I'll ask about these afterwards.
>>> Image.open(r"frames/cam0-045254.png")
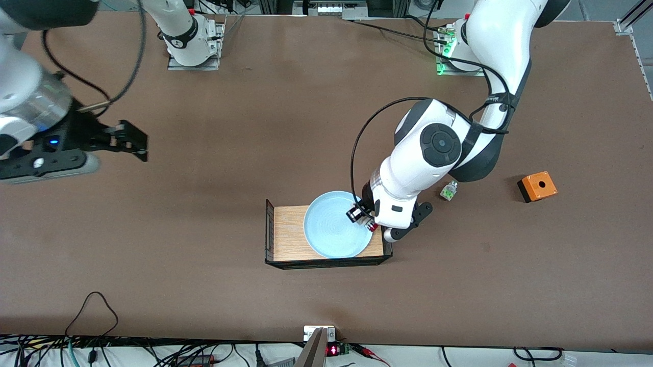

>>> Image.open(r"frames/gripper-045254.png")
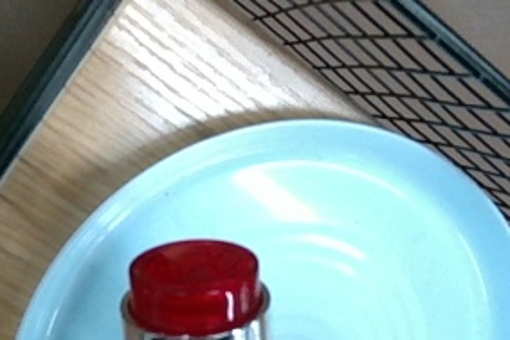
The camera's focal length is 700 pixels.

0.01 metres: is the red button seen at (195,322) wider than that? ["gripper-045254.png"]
yes
